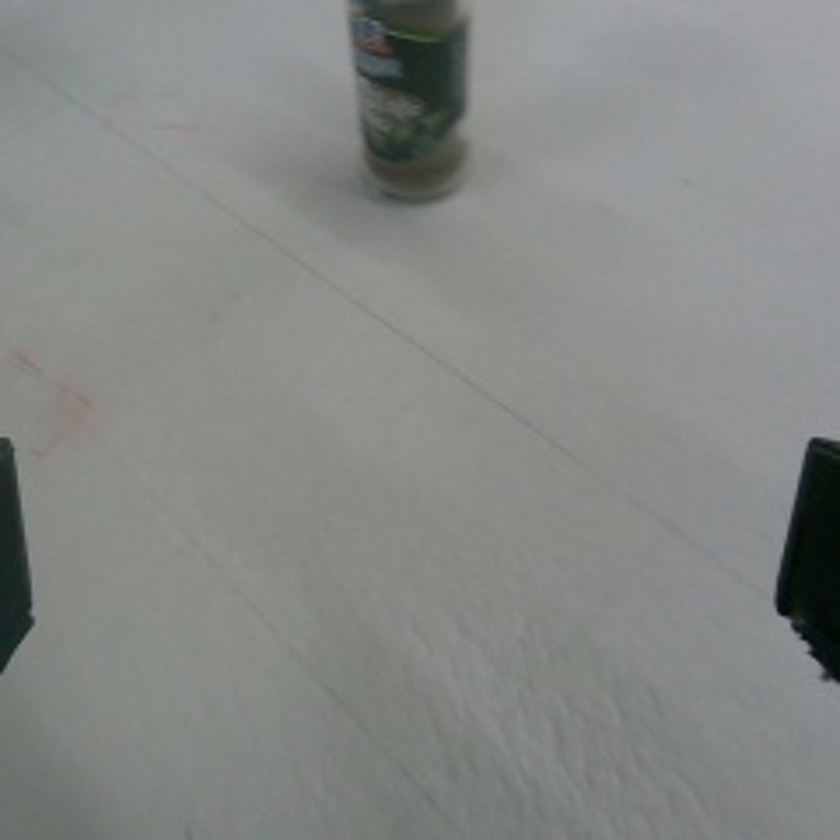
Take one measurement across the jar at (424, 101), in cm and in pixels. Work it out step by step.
Physical size: about 3.6 cm
Endpoints: (358, 101), (467, 101)
Size in the image = 467 - 358 = 109 px
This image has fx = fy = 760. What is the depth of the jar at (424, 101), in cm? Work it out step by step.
Depth = focal length * physical size / size in the image = 760 * 3.6 / 109 = 25.1 cm
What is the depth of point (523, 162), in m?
0.280
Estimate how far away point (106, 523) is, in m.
0.219
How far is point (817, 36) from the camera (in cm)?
29.7
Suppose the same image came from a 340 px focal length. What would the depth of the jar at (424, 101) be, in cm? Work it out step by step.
Depth = focal length * physical size / size in the image = 340 * 3.6 / 109 = 11.2 cm
